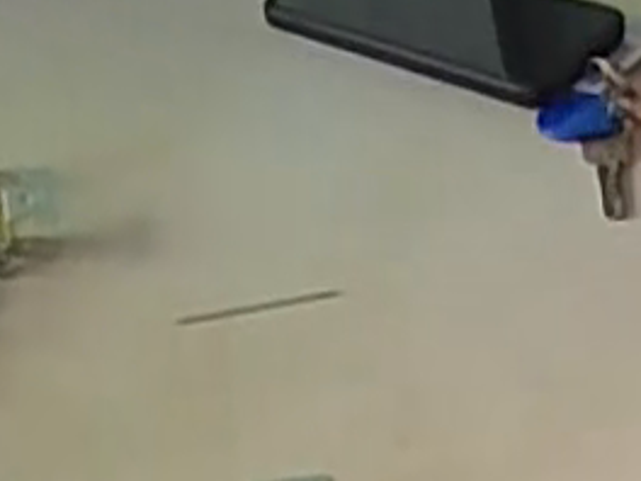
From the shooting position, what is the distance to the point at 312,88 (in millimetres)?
722

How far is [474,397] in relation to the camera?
21.08 inches

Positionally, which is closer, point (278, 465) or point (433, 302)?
point (278, 465)

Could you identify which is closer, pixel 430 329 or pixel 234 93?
pixel 430 329

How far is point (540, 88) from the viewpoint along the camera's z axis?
0.677 meters

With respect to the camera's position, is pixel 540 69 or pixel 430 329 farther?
pixel 540 69

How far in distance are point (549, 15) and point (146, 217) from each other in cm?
21.6

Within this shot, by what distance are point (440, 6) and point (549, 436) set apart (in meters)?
0.272

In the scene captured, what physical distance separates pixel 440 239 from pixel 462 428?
0.114 metres

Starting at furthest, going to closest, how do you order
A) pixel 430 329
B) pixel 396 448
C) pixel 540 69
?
pixel 540 69 > pixel 430 329 > pixel 396 448

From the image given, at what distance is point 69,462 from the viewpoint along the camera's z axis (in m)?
0.532

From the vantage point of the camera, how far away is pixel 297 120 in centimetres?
70.4

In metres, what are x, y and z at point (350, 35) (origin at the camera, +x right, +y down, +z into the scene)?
(0.014, -0.097, 0.720)

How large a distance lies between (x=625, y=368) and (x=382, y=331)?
0.302 feet

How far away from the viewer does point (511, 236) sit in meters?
0.613

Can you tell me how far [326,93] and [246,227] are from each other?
0.109 metres

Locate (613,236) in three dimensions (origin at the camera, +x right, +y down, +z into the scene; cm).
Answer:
(11.7, -0.2, 60.0)

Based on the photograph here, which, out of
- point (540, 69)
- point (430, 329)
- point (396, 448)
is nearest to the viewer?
point (396, 448)

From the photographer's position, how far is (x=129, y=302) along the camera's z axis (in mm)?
594

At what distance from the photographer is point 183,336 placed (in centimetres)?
57.3

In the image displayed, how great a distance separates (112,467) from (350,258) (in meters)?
0.132

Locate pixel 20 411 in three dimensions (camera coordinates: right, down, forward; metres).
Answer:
(-0.105, 0.060, 0.549)

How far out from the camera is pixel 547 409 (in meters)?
0.532
